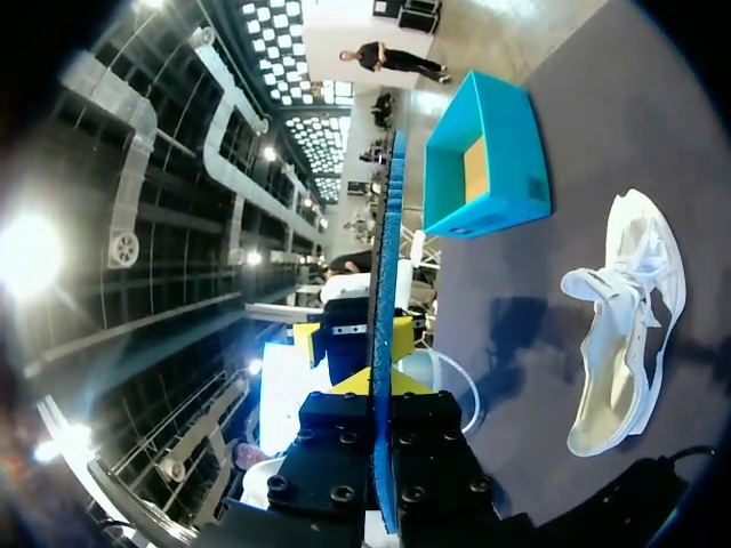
Operator: How far is it from the point at [218, 414] over to the point at [271, 172] (centimetres)? Format: JSON
Robot: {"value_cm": 738}
Operator: From this vantage point, how far off is the point at [426, 115] (centimetres)? Format: JSON
Robot: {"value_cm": 348}
Operator: How far is the point at [426, 115] located from the point at [248, 291] (centimetres)? Format: JSON
Robot: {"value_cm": 649}
Operator: When you look at this picture and think about how far things are from the camera, which would you say is nearer, the point at [218, 414] or the point at [302, 208]? Format: JSON
Robot: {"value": "point at [218, 414]"}
Operator: Estimate how far from the lens the point at [271, 172] is. In centimetres, please. Format: JSON
Robot: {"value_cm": 662}
Operator: Which is the far one, the point at [248, 291] or the point at [579, 188]? Format: JSON
Robot: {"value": "point at [248, 291]"}
Operator: what is distance of the point at [303, 120] to the camera
In centimetres, please. Format: JSON
Robot: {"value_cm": 598}
